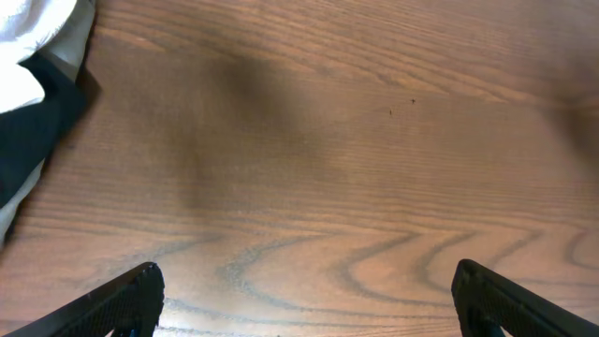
Looking down the gripper's axis, the fingertips are behind the white garment seen at column 32, row 18 by 16.2 cm.
In the end effector frame, the vertical misalignment between the approach axis and the white garment seen at column 32, row 18 is 7.4 cm up.
Straight-line range from the fingertips to the dark garment seen at column 34, row 125: 22.6 cm.
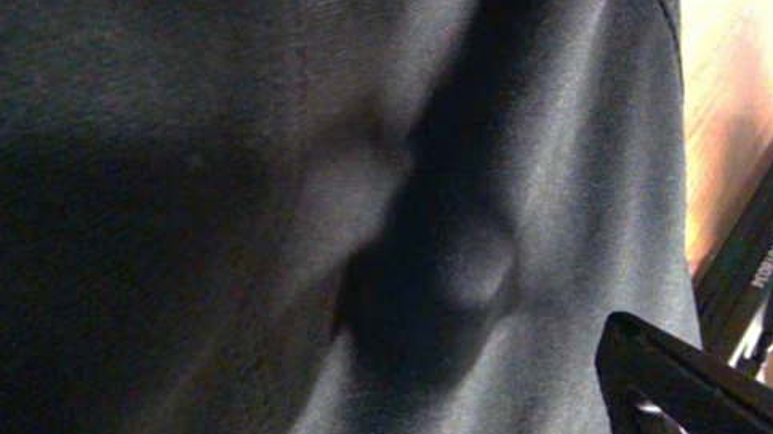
In the end effector frame, the vertical misalignment between the approach axis and the dark garment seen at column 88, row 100 is 4.5 cm up.
